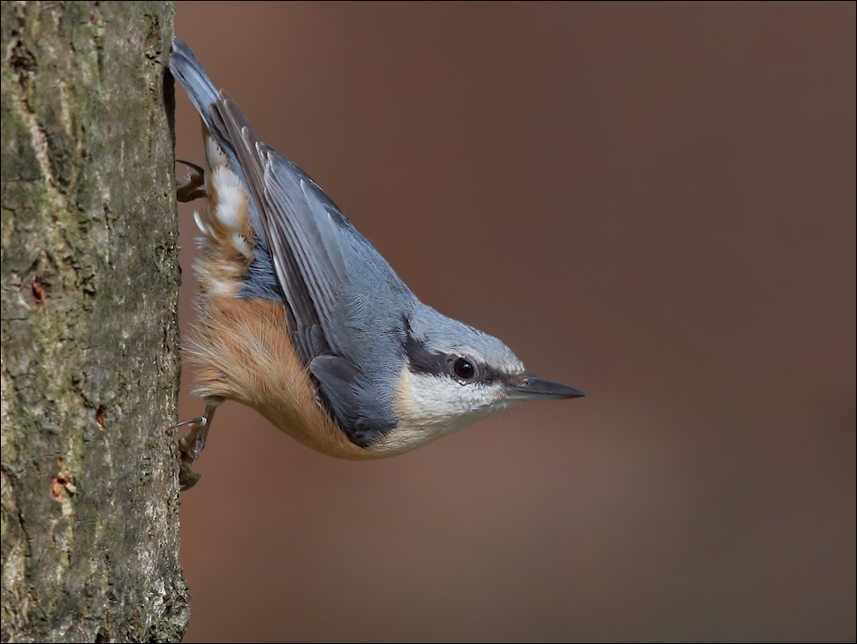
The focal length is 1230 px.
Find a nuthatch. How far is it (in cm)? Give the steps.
Pixel: (318, 310)
Edge pixels: (170, 59), (438, 437)
Size in pixels = √((438 − 170)² + (437 − 59)²) = 463 px
Actual size ≈ 10.9 cm
Distance from the camera = focal length × actual size ÷ size in pixels = 1230 × 10.9 ÷ 463 = 29.0 cm
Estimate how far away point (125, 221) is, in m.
0.220
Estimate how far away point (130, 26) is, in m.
0.217
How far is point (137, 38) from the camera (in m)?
0.220
